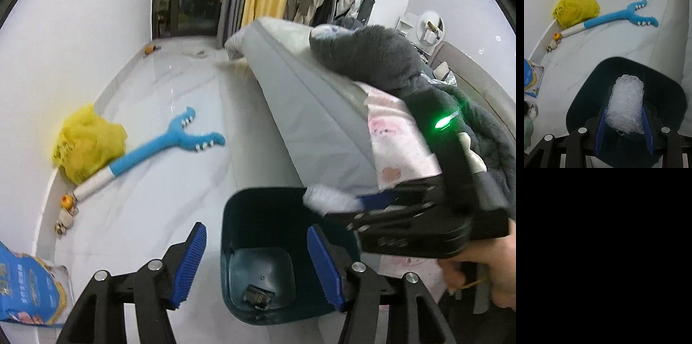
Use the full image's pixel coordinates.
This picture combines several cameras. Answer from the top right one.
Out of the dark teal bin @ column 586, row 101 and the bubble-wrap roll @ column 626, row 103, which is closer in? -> The bubble-wrap roll is closer to the camera.
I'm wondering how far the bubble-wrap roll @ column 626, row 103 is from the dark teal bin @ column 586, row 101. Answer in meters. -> I'd say 0.204 meters.
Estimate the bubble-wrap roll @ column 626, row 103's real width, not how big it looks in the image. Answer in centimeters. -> Maybe 3.4 centimeters.
